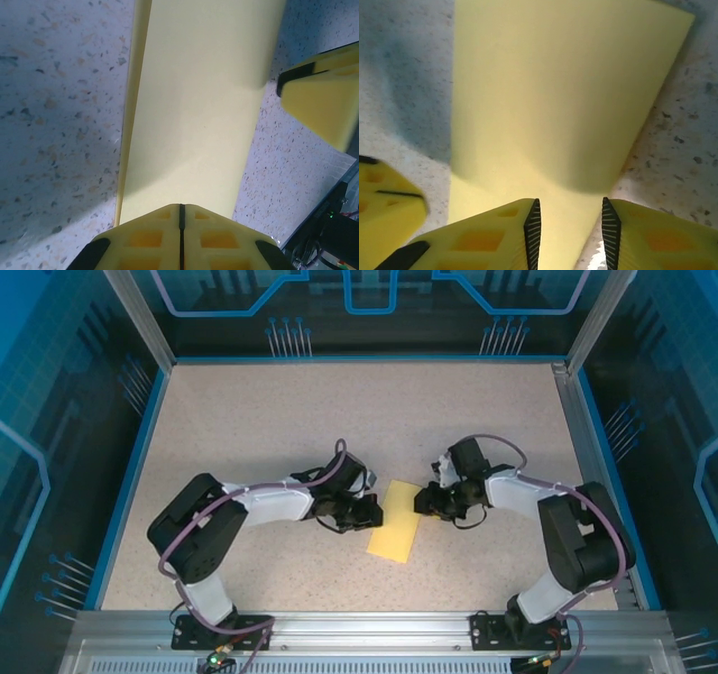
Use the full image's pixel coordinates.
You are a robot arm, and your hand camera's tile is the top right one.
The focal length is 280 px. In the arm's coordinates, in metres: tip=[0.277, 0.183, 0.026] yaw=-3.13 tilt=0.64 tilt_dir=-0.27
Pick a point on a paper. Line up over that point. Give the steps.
Paper: pixel (552, 90)
Going straight down, the gripper lands at: (599, 186)
Offset right in the image ≈ -0.021 m
Offset up in the image ≈ 0.035 m
Image right, in the arm's axes = (cos(yaw), sin(yaw)) = (cos(-3.13), sin(-3.13)) = (-1.000, -0.012)
Image up, in the arm's axes = (-sin(yaw), cos(yaw)) = (0.012, -1.000)
Move = offset right × image right + offset up × image up = -0.021 × (-1.000, -0.012) + 0.035 × (0.012, -1.000) = (0.021, -0.035) m
New position = tip + move = (0.277, 0.183) + (0.021, -0.035) = (0.298, 0.148) m
Length of the move = √(0.021² + (-0.035)²) = 0.041 m
Lined up to begin with (within 0.02 m)? 0.041 ≥ 0.02, so no
